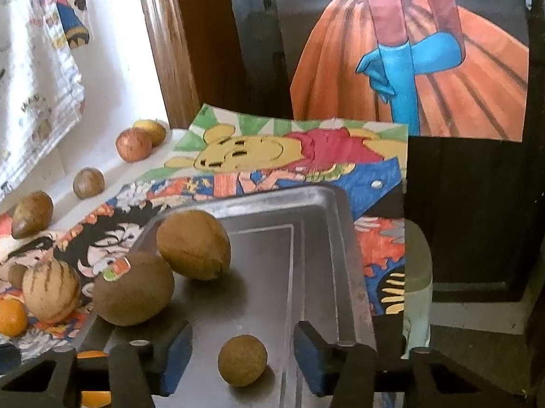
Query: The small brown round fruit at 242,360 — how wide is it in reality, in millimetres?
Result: About 30 mm across.
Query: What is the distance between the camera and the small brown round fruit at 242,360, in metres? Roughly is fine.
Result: That's 0.18 m.
